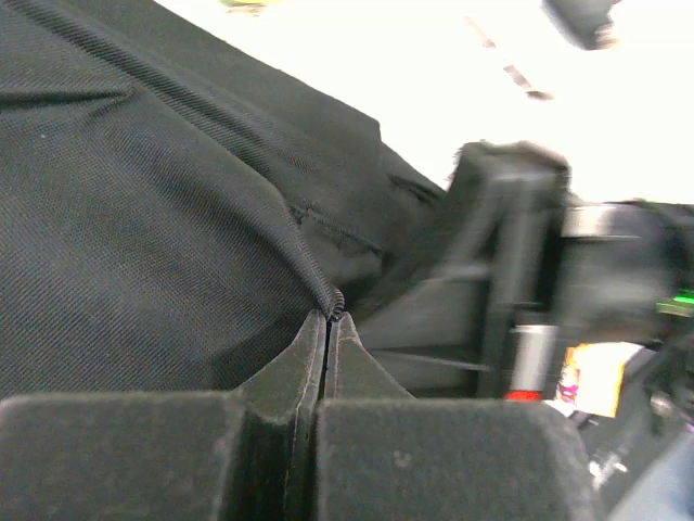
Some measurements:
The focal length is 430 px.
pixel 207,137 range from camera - 20.1 centimeters
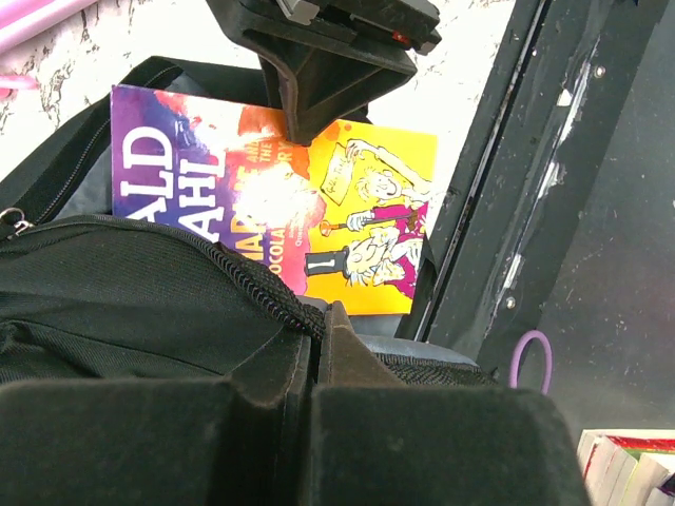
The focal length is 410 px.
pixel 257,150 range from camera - 23.7 centimeters
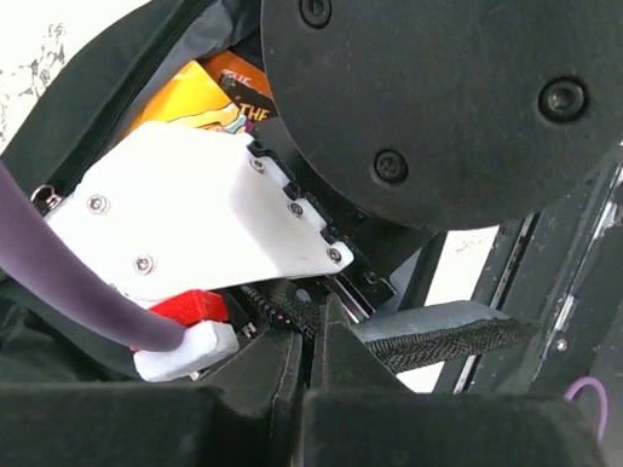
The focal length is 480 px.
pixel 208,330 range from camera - 9.9 centimeters
